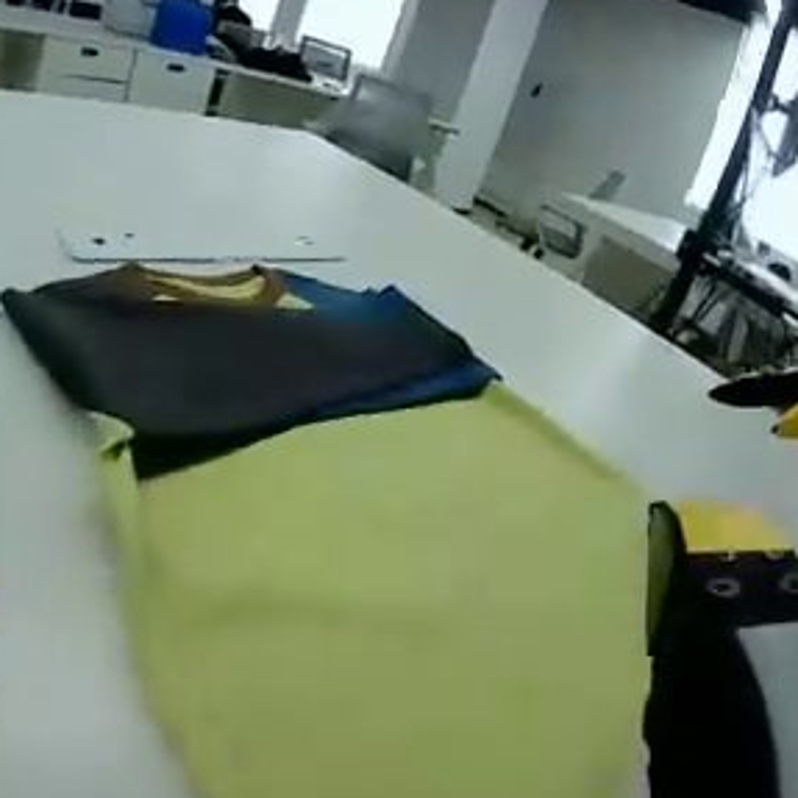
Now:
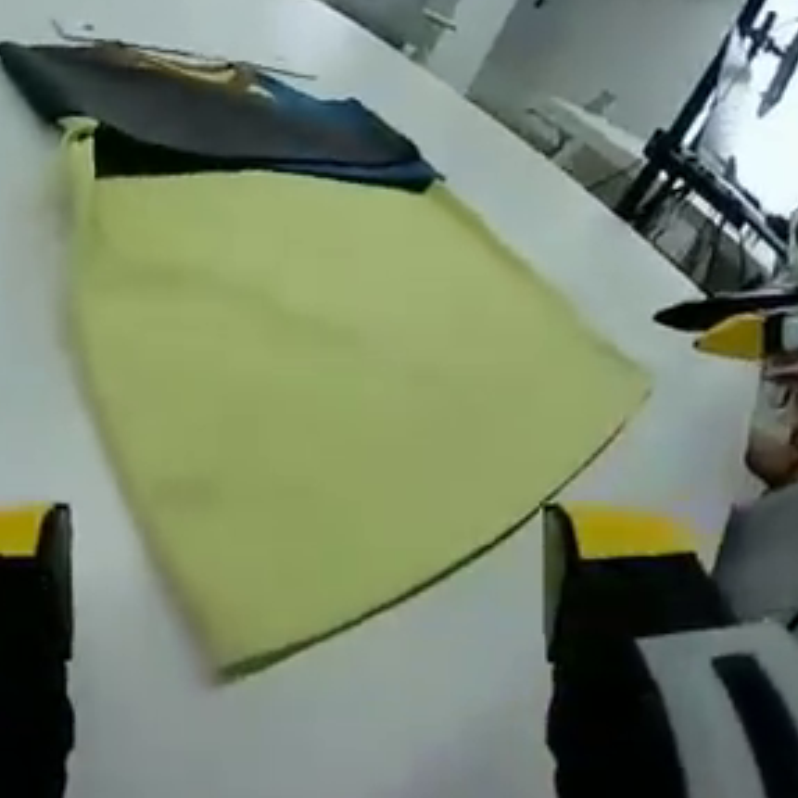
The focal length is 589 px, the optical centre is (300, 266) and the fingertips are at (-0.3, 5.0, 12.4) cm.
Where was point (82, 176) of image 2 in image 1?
[124, 500]
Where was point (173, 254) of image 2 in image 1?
[236, 576]
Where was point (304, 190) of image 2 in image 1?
[355, 434]
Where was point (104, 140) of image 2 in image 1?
[141, 446]
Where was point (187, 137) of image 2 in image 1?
[226, 406]
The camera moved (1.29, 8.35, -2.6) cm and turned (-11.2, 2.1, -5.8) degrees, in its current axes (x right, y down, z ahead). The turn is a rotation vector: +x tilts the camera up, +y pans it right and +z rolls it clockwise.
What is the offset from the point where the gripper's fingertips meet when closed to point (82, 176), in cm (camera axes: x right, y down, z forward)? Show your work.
Same point in image 1: (124, 500)
Lens distortion: too large to triangulate
Depth by eye ≈ 26.0 cm
Right of the camera ≈ -10.2 cm
Down from the camera ≈ -4.2 cm
Offset = (right, down, depth) - fingertips = (-10.2, -4.2, 26.0) - (-0.3, 5.0, 12.4) = (-9.9, -9.2, 13.6) cm
If I closed now, would that point be between the fingertips? no
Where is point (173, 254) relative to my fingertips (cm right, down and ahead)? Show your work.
Same point in image 1: (236, 576)
Lens distortion: too large to triangulate
Depth by eye ≈ 26.2 cm
Right of the camera = (x - centre x) * depth / focal length = (173 - 300) * 26.2 / 589 = -5.6 cm
Down from the camera = (y - centre y) * depth / focal length = (254 - 266) * 26.2 / 589 = -0.5 cm
Offset = (right, down, depth) - fingertips = (-5.6, -0.5, 26.2) - (-0.3, 5.0, 12.4) = (-5.3, -5.5, 13.8) cm
If I closed now, would that point be between the fingertips? no
